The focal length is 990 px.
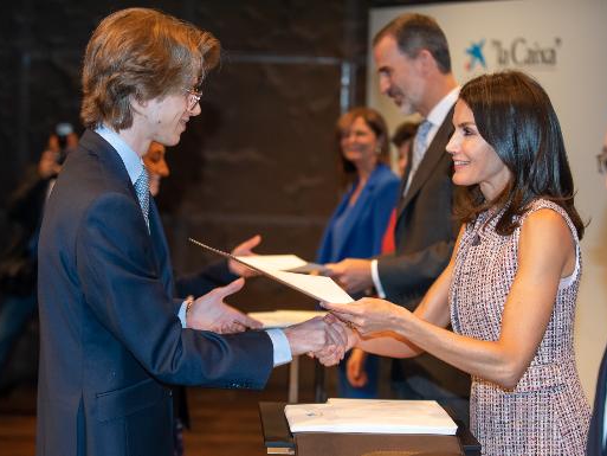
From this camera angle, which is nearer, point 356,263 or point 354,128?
point 356,263

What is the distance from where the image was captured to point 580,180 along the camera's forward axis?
15.2 feet

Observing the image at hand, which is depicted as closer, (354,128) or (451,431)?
(451,431)

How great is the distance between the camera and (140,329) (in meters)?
2.09

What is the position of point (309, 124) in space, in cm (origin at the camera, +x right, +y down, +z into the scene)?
(4, -72, 693)

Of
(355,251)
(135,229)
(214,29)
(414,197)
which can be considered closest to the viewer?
(135,229)

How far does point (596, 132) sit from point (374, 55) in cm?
129

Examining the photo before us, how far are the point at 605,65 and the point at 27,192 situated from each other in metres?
3.45

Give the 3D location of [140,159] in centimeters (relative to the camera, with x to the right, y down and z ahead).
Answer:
(-39, -16, 234)

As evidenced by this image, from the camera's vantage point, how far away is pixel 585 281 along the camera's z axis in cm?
469

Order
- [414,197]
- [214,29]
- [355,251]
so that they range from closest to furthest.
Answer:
[414,197]
[355,251]
[214,29]

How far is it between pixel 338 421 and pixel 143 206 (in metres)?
0.68

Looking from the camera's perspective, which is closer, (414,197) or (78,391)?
(78,391)

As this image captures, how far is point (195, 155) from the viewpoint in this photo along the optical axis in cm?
691

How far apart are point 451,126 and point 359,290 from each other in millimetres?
691

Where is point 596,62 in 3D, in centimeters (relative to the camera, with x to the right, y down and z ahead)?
(140, -79, 472)

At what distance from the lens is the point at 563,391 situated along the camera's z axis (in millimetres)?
2407

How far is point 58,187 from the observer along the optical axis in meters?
2.20

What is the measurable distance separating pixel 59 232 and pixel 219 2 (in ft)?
16.3

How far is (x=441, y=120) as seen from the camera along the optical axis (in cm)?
360

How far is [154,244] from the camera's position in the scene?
97.4 inches

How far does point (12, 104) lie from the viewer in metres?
6.98

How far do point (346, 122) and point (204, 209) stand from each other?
1.70m
